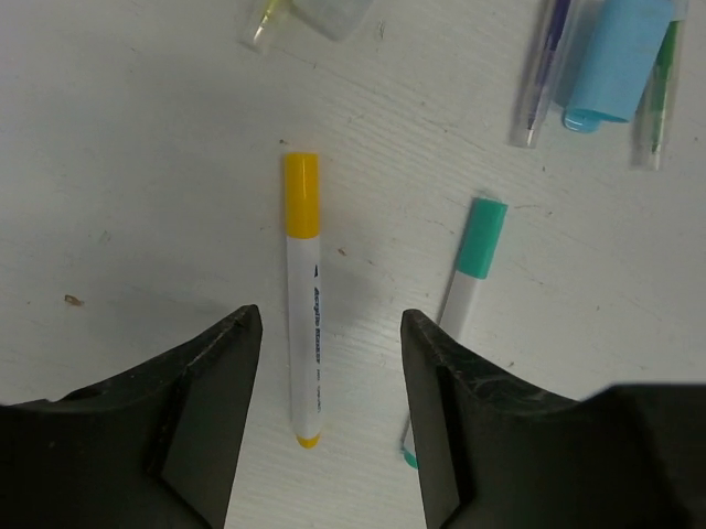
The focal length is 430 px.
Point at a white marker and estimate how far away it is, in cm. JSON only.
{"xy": [300, 299], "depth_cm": 17.2}
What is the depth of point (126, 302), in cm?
16.8
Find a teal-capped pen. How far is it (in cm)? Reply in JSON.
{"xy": [477, 244], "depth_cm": 17.0}
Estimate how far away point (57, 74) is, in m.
0.14
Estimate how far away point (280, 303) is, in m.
0.17
